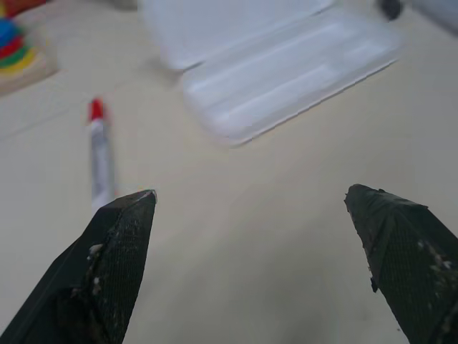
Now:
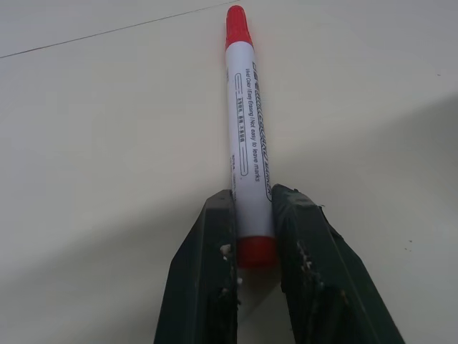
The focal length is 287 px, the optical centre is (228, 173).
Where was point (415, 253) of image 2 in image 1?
[216, 191]
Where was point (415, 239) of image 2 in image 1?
[216, 185]
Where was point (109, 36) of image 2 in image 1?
[39, 116]
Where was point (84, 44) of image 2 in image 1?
[23, 124]
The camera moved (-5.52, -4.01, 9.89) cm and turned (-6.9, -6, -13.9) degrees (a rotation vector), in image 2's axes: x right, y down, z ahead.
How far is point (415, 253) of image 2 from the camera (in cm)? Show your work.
Same point in image 1: (216, 191)
Lens distortion: small
Corrected for the turn = (216, 191) rotated by (6.9, 6, 13.9) degrees = (246, 157)
Disparity in x = 246 - 415 = -169 px
Pixels from centre = 246 - 228 = 18 px
Depth = (focal length * move right - pixels from centre * move ahead) / disparity = (287 * (-5.52) - 18 * 9.89) / (-169) = (-1584.24 - 178.02) / (-169) = -1762.26 / (-169) = 10.4 cm
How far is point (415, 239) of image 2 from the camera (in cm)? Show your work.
Same point in image 1: (216, 185)
Lens distortion: small
Corrected for the turn = (216, 185) rotated by (6.9, 6, 13.9) degrees = (247, 151)
Disparity in x = 247 - 415 = -168 px
Pixels from centre = 247 - 228 = 19 px
Depth = (focal length * move right - pixels from centre * move ahead) / disparity = (287 * (-5.52) - 19 * 9.89) / (-168) = (-1584.24 - 187.91) / (-168) = -1772.15 / (-168) = 10.5 cm
